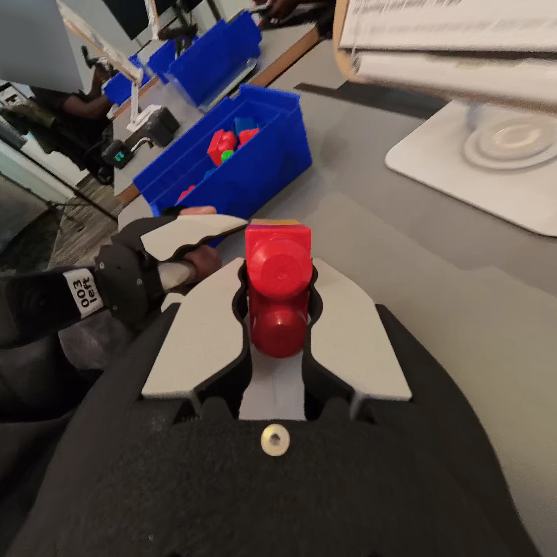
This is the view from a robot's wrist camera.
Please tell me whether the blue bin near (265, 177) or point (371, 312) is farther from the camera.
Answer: the blue bin near (265, 177)
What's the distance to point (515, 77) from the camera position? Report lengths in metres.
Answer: 0.132 m
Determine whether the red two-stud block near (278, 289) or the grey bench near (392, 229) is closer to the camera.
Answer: the red two-stud block
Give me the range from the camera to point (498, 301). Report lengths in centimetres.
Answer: 19.7 cm
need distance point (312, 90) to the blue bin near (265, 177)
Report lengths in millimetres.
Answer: 332 mm
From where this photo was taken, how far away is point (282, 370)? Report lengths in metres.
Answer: 0.249 m
